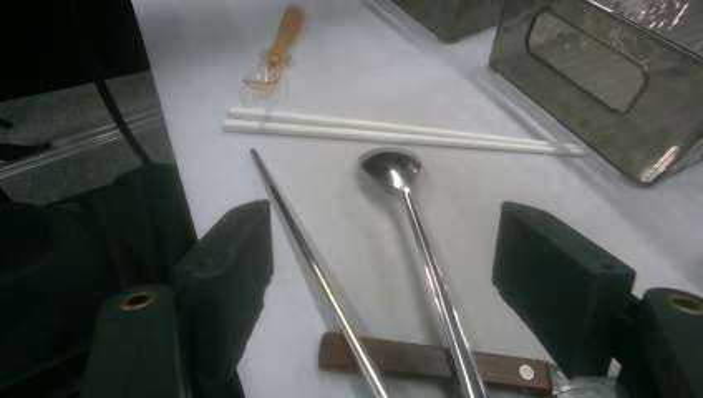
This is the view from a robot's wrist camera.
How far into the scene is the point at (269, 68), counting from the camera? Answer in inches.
12.0
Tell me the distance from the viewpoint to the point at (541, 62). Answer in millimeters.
244
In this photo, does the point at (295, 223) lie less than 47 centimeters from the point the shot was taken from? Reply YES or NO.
YES
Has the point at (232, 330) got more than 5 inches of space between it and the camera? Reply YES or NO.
NO
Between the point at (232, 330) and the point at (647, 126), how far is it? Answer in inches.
9.2
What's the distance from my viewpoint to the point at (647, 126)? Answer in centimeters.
19.6
